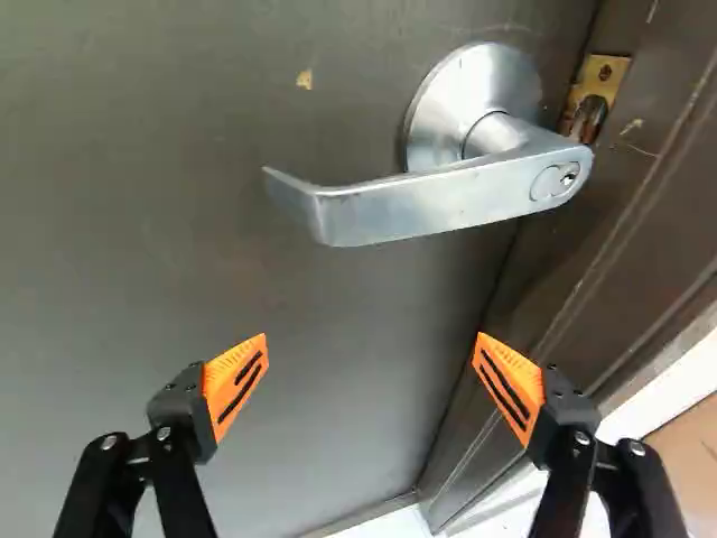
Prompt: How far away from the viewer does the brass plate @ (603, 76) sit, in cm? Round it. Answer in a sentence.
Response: From the lens, the brass plate @ (603, 76) is about 14 cm away.

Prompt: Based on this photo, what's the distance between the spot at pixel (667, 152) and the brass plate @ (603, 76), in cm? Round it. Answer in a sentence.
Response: The 3D distance between the spot at pixel (667, 152) and the brass plate @ (603, 76) comes to 5 cm.

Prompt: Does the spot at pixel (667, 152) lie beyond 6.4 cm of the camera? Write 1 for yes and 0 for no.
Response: 1

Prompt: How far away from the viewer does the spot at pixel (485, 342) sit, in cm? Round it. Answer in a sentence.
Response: The camera sees the spot at pixel (485, 342) at a depth of 17 cm.

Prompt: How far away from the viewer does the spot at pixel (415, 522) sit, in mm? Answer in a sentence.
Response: The distance between the lens and the spot at pixel (415, 522) is 723 mm.

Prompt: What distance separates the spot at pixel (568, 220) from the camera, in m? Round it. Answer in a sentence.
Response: The estimated depth of the spot at pixel (568, 220) from the camera is 0.17 m.

